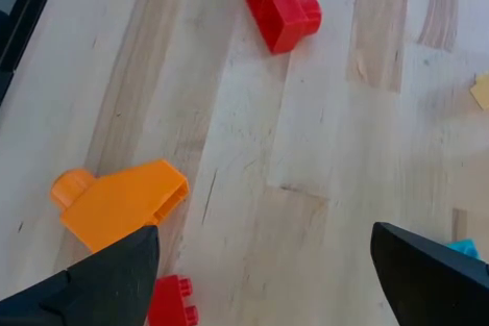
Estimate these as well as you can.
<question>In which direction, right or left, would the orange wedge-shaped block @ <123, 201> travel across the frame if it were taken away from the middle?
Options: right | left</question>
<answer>left</answer>
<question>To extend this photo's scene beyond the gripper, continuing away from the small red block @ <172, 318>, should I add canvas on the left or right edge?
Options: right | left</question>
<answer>right</answer>
